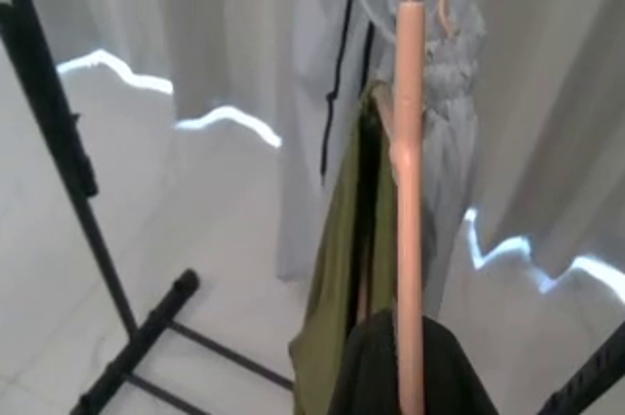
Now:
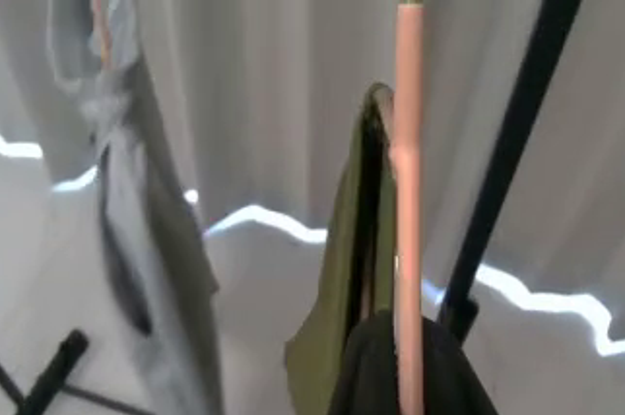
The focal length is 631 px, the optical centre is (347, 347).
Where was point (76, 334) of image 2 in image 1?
[189, 274]
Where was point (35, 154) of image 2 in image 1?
[165, 89]
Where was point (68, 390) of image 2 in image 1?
[177, 328]
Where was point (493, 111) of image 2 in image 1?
out of view
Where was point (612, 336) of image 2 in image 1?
out of view
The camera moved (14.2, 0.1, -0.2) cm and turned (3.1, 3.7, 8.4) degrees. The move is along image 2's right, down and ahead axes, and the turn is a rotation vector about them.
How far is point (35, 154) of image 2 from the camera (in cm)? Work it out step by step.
Same point in image 1: (165, 89)
Lens distortion: small
Without the rotation = (165, 89) rotated by (-3.1, -3.7, -8.4) degrees = (90, 155)
Disparity in x = 90 - 35 = 55 px
Pixels from centre = 90 - 347 = -257 px
Depth = (focal length * move right - pixels from centre * move ahead) / disparity = (631 * 14.2 - (-257) * (-0.2)) / 55 = (8960.2 - 51.4) / 55 = 8908.8 / 55 = 162.0 cm
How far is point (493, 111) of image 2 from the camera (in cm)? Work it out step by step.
Same point in image 1: out of view, so can't triangulate
Depth by eye ≈ 116.9 cm
